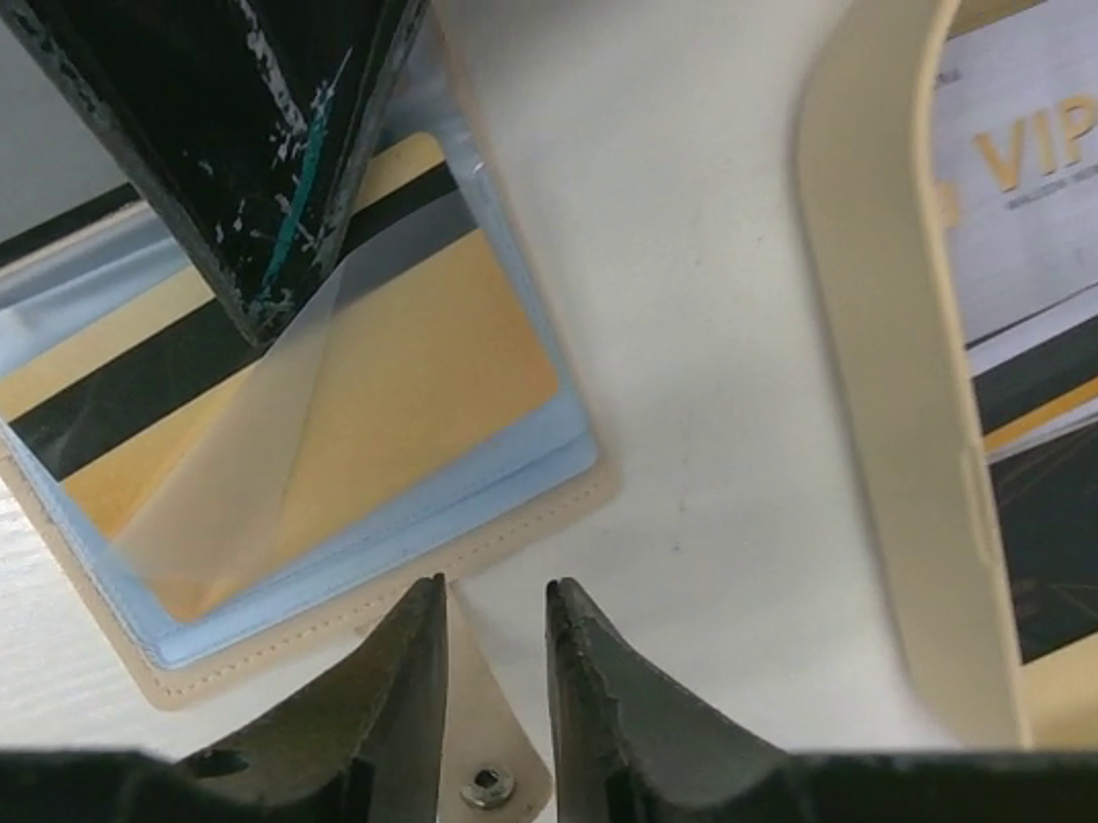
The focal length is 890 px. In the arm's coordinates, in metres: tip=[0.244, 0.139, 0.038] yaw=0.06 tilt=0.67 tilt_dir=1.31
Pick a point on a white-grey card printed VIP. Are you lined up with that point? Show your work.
White-grey card printed VIP: at (1096, 93)
Going straight down, the gripper lands at: (457, 539)
Offset right in the picture ≈ 0.121 m
Offset up in the picture ≈ 0.086 m
Picture right, in the arm's axes = (cos(yaw), sin(yaw)) = (cos(0.06), sin(0.06)) = (0.998, 0.060)
Picture up, in the arm's axes = (-sin(yaw), cos(yaw)) = (-0.060, 0.998)
Move = offset right × picture right + offset up × picture up = 0.121 × (0.998, 0.060) + 0.086 × (-0.060, 0.998) = (0.116, 0.093) m
New position = tip + move = (0.244, 0.139) + (0.116, 0.093) = (0.360, 0.232) m
Distance to move = √(0.116² + 0.093²) = 0.149 m
Lined up (within 0.02 m)? 0.149 ≥ 0.02, so no
